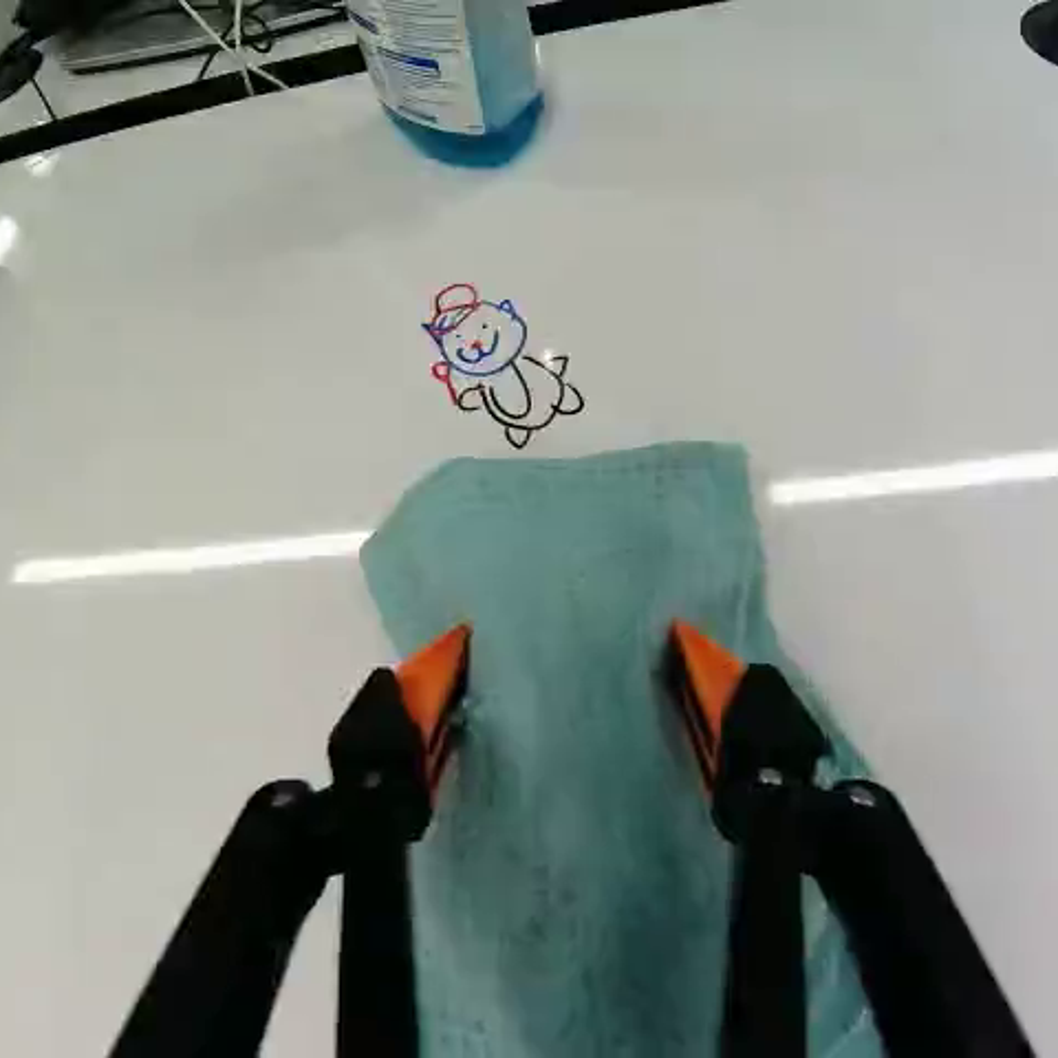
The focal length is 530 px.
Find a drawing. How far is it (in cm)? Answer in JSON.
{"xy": [499, 371], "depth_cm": 26.9}
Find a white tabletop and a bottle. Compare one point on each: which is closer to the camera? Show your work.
White tabletop: at (1008, 706), depth ~ 18.9 cm
Bottle: at (468, 76), depth ~ 27.4 cm
Comparison: 18.9 < 27.4
Closer to the camera: white tabletop
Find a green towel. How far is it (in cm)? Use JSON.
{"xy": [569, 770], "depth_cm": 17.6}
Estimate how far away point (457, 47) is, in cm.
26.3
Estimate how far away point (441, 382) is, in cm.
27.0
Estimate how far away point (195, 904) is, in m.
0.10
